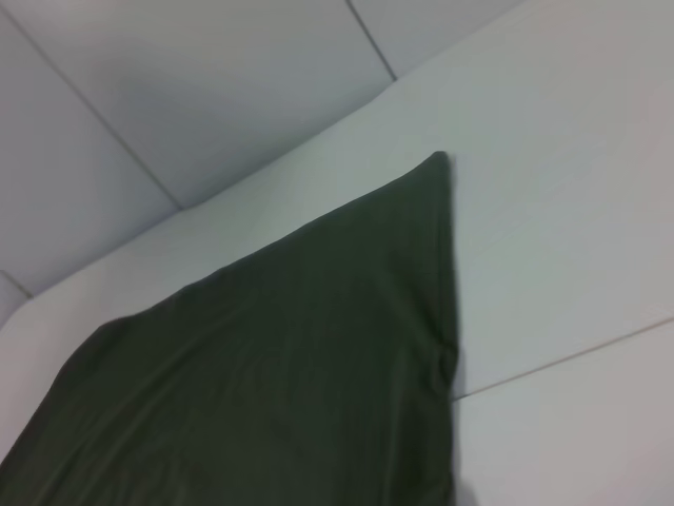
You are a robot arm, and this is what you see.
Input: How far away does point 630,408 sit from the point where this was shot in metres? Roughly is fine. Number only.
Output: 0.30
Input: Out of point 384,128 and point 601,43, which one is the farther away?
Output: point 384,128
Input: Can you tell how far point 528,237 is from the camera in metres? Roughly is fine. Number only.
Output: 0.44
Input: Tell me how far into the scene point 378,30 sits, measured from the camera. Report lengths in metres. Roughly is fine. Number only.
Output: 0.82
